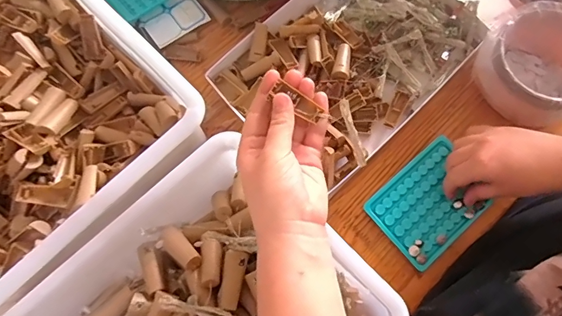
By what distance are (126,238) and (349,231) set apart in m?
0.228

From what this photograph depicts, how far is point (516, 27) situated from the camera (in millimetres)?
407

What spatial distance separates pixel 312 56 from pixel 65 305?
1.260 feet

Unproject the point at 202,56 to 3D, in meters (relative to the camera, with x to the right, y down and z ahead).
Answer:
(-0.102, -0.140, 0.553)

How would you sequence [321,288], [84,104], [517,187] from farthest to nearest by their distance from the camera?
[84,104], [517,187], [321,288]

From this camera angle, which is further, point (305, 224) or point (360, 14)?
point (360, 14)

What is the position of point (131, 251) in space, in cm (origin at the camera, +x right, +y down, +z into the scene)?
(-14.3, 9.1, 43.4)

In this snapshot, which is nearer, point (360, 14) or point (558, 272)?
point (558, 272)

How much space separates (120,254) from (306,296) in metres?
0.221

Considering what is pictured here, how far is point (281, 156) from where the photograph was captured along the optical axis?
12.31 inches

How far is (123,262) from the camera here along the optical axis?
1.433ft

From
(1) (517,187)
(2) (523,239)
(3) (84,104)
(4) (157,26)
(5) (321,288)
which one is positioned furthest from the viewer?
(4) (157,26)

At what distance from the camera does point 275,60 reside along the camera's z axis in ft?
1.613

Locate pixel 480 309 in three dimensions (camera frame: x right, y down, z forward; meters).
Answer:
(0.173, 0.131, 0.331)

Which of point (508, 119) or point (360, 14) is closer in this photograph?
point (508, 119)

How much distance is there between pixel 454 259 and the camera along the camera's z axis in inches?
16.67

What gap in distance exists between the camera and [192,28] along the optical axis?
554 mm

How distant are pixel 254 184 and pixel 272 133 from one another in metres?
0.043

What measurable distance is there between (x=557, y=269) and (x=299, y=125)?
252mm

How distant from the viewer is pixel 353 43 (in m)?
0.484

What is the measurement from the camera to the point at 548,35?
1.380 ft

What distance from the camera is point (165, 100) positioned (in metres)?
0.465

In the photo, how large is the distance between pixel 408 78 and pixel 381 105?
47mm
